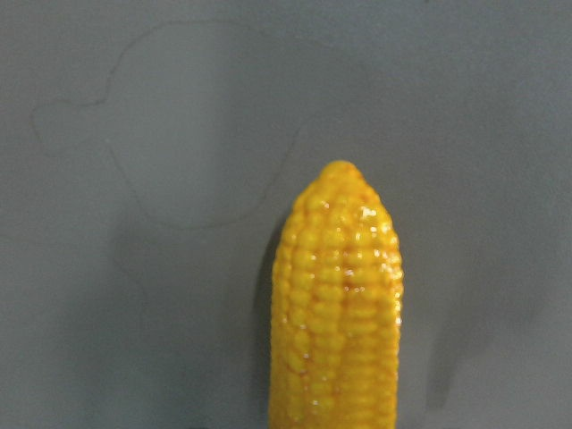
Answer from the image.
- the spot at pixel (417, 387) depth from viewpoint: 6 in.
- the spot at pixel (525, 183) depth from viewpoint: 6 in.
- the spot at pixel (542, 253) depth from viewpoint: 6 in.
- the spot at pixel (475, 340) depth from viewpoint: 6 in.
- the spot at pixel (258, 278) depth from viewpoint: 6 in.
- the spot at pixel (77, 117) depth from viewpoint: 5 in.
